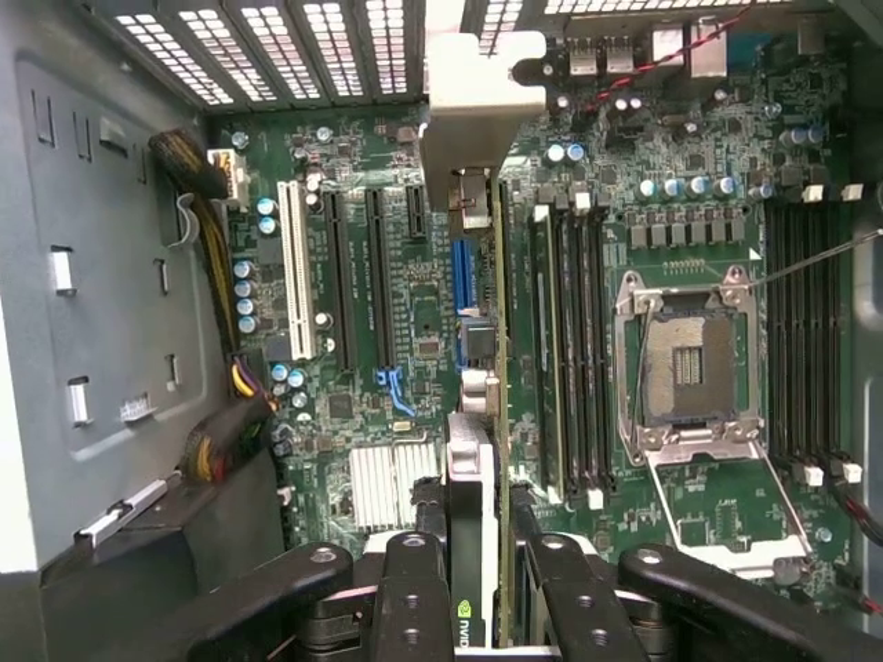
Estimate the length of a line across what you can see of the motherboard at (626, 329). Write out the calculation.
Real size ≈ 31.7 cm
Edge pixels: (243, 340), (847, 324)
Apparent size = √((847 − 243)² + (340 − 324)²) = 604 px
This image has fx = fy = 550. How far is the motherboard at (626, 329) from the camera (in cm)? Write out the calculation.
Depth = focal length × real size ÷ apparent size = 550 × 31.7 ÷ 604 = 28.9 cm
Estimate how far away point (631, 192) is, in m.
0.277
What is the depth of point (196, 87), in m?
0.232
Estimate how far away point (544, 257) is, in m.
0.257
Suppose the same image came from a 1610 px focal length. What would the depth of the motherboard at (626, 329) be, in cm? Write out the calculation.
Depth = focal length × real size ÷ apparent size = 1610 × 31.7 ÷ 604 = 84.5 cm
